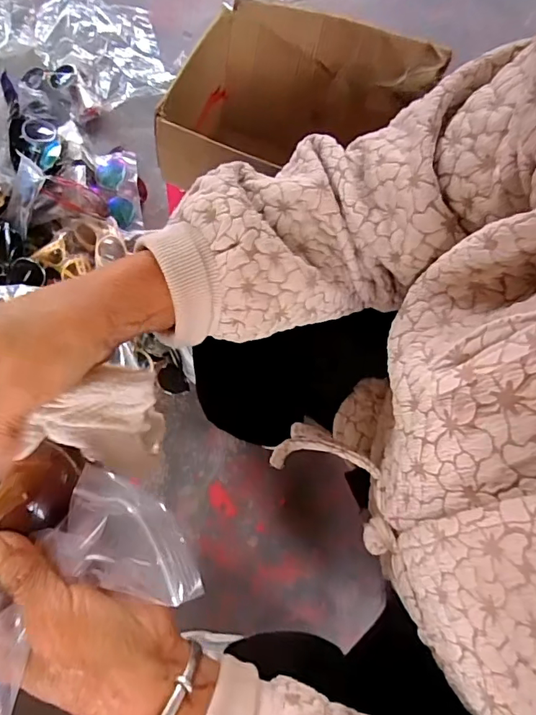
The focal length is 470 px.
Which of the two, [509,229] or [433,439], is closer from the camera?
[509,229]

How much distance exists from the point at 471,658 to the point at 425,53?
855 millimetres

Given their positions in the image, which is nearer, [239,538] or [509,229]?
[509,229]

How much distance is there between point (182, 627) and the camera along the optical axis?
65.3 cm

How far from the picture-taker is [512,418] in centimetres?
19.5

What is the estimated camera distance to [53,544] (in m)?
0.243

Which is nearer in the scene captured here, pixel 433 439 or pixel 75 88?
pixel 433 439

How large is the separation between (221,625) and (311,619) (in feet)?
0.401

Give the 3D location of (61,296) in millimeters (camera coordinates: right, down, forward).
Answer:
(-104, -32, 222)

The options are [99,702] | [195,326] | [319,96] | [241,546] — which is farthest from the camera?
[319,96]

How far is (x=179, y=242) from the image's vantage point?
256 millimetres

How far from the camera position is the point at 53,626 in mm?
216

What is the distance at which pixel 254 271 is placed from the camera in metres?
0.257

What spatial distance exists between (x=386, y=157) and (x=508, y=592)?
219 mm

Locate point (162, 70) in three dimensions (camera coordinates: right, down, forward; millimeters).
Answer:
(-234, -632, 949)

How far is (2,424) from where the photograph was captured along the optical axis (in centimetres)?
21.5

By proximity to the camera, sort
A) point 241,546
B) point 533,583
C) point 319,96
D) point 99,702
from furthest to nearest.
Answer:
point 319,96
point 241,546
point 99,702
point 533,583

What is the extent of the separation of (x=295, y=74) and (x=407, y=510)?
2.567 ft

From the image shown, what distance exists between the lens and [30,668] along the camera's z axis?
0.218 m

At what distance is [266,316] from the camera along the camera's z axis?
0.905 feet

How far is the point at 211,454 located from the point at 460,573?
0.546 metres

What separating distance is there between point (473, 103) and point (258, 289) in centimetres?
14.3

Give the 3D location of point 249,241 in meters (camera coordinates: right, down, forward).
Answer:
(-0.012, -0.065, 0.251)
